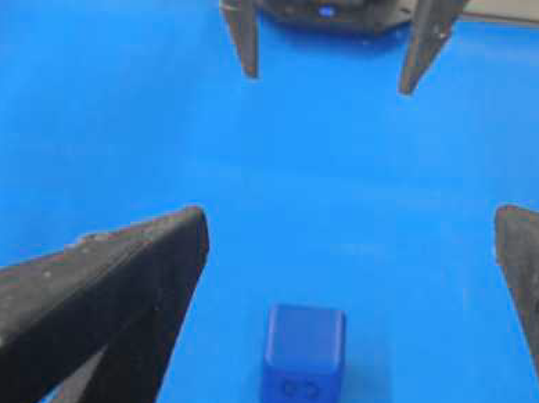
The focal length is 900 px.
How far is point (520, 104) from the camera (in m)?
0.713
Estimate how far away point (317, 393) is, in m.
0.451
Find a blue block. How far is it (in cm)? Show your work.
Position in the image: (301, 381)
Edge pixels: (263, 355), (343, 363)
Apparent span = √((343 - 263)² + (363 - 355)²) = 80 px
Real span ≈ 3.9 cm
Distance = focal length · real span / apparent span = 900 · 3.9 / 80 = 43.9 cm
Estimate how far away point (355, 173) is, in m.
0.620
